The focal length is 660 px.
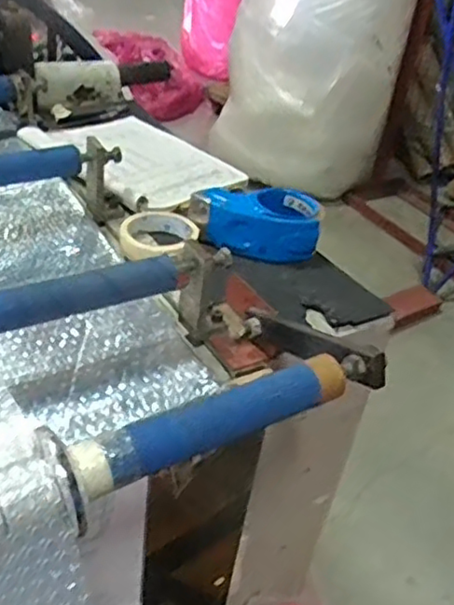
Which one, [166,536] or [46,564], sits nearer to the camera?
[46,564]

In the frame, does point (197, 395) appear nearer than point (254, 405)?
No

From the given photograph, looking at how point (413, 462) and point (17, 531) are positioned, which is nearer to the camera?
point (17, 531)

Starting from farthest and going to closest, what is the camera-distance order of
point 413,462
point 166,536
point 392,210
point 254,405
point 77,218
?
point 392,210 > point 413,462 > point 77,218 > point 166,536 > point 254,405

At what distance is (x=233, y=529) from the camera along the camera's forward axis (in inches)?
31.70

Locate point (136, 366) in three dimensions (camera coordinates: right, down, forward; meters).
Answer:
(-0.087, 0.062, 0.622)

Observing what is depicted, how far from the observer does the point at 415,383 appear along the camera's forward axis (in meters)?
1.851

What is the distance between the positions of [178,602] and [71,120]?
775 mm

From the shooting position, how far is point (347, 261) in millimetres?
2372

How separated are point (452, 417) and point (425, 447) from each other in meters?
0.143

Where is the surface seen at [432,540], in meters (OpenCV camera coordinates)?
(0.460, 0.536, 1.466)

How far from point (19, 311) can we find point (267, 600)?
66.3 cm

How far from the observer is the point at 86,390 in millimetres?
593

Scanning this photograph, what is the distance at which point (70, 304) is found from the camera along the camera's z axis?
22.50 inches

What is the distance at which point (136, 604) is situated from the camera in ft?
2.502

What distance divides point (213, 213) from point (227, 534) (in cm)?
39.9

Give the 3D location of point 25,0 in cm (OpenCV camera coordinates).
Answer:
(-34.8, -51.5, 115.8)

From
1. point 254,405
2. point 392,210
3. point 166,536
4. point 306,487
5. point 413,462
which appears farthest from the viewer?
point 392,210

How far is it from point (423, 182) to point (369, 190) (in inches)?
13.60

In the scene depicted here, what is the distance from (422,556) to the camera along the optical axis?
4.654 feet

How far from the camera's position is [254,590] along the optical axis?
96.5cm

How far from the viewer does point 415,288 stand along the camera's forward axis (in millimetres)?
2277

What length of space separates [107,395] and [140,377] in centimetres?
4.0
